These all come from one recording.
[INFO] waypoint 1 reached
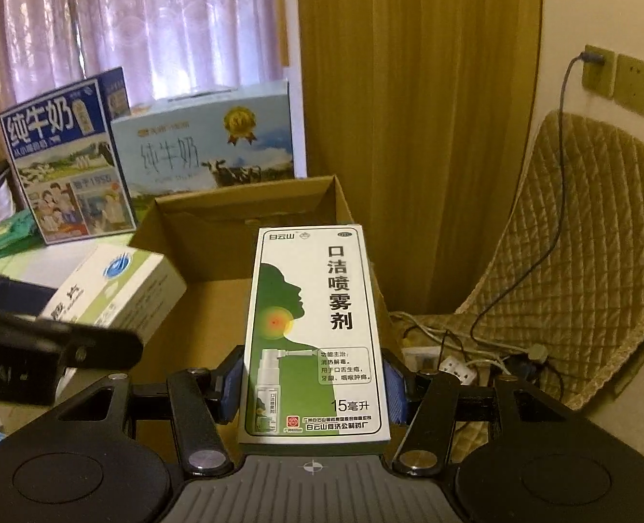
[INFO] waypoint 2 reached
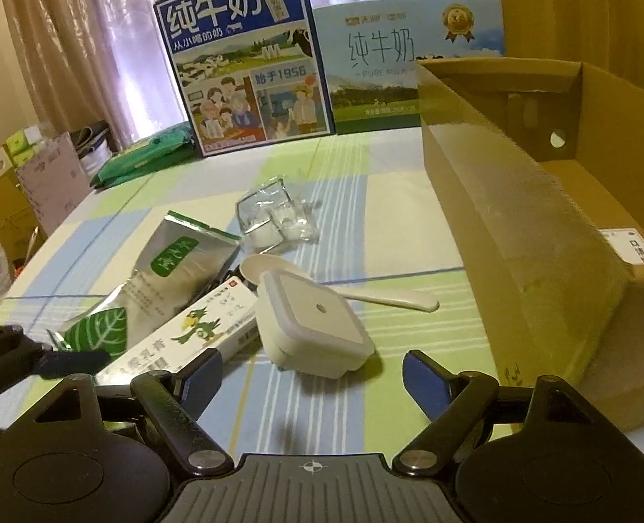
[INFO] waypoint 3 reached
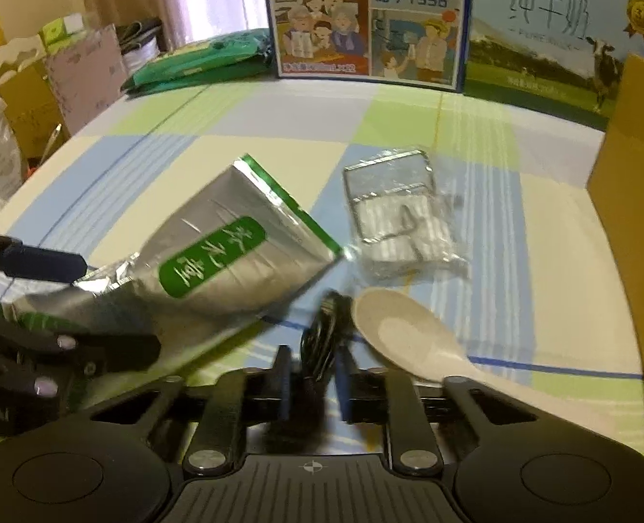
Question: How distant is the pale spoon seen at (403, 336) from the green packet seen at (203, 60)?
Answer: Roughly 409 millimeters in a straight line.

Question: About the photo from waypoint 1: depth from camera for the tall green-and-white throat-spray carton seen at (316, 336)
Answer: It's roughly 118 millimeters from the lens.

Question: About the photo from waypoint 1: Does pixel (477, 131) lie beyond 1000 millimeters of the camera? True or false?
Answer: False

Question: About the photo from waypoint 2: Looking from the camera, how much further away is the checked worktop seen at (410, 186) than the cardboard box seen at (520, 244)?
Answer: 230 millimeters.

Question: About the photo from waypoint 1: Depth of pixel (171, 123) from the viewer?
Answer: I'd estimate 460 millimeters.

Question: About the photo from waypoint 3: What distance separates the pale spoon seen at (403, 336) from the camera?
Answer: Around 164 millimeters.

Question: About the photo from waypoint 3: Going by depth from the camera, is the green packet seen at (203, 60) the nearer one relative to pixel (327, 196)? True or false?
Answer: False

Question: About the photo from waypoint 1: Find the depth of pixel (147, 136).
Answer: The depth is 466 millimeters.

